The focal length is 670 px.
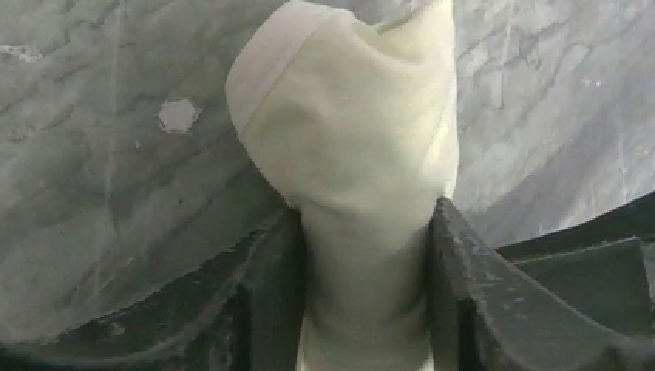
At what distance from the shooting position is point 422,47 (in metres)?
0.127

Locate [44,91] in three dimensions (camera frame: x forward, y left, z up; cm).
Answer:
(11.5, 4.7, 1.6)

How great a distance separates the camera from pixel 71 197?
123 millimetres

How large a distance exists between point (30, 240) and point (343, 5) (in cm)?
7.9

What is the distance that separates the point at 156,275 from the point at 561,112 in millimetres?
144

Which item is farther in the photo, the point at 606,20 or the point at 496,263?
the point at 606,20

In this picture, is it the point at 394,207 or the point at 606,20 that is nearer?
the point at 394,207

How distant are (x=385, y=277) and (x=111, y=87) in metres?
0.063

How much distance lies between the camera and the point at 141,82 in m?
0.125

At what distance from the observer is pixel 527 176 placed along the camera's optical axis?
0.699 ft

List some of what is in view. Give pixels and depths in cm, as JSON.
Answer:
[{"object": "cream underwear", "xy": [349, 108], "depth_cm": 12.4}]

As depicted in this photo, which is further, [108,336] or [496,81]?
[496,81]

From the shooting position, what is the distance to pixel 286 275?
11.5 cm

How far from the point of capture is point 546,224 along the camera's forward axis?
22.6 centimetres

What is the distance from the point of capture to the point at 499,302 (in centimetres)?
8.6

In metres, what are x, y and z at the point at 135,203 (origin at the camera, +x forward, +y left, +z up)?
(0.130, 0.036, -0.003)

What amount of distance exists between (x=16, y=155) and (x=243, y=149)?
43 millimetres

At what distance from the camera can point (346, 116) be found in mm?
124
